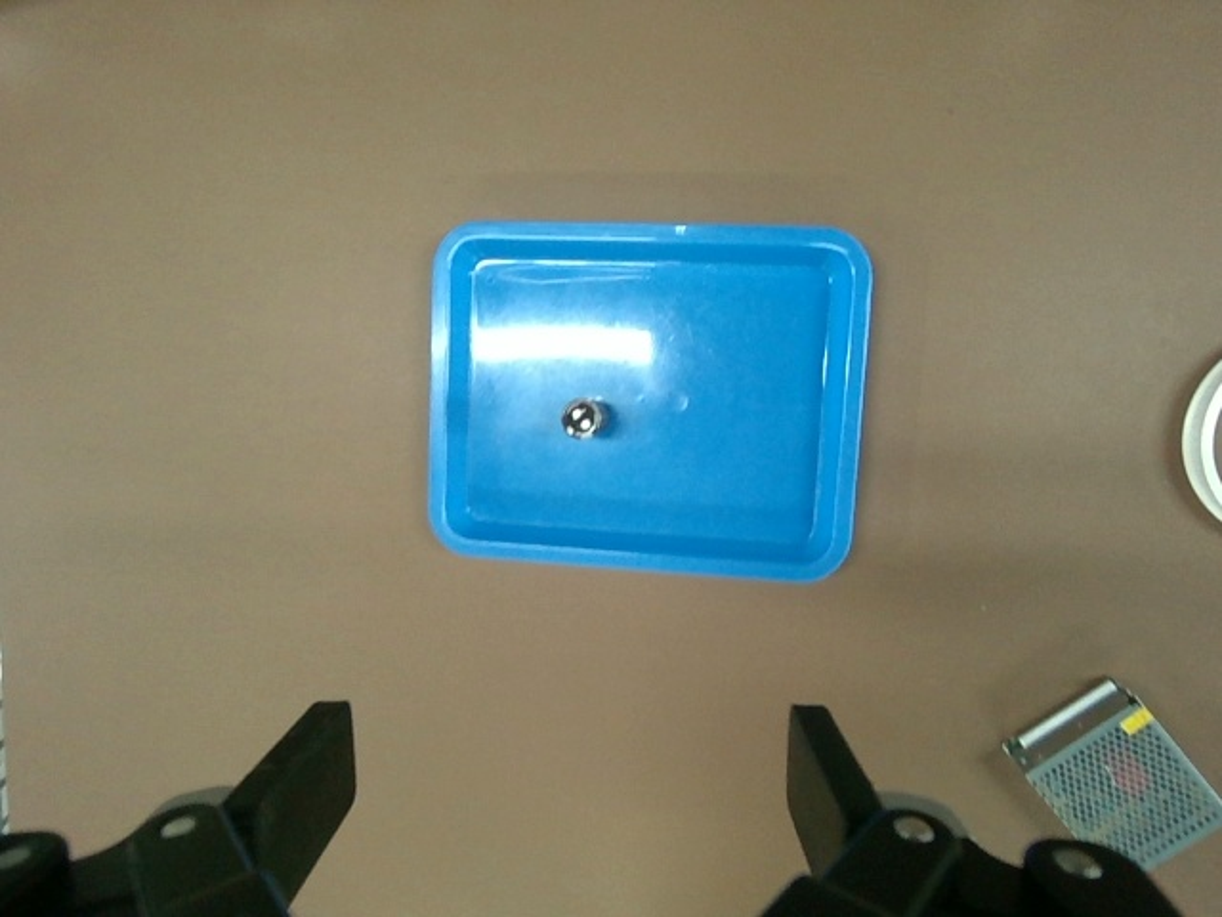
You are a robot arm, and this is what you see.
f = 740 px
| the blue tray width across (inches) | 13.2 |
| the blue tray camera depth (inches) | 23.3 |
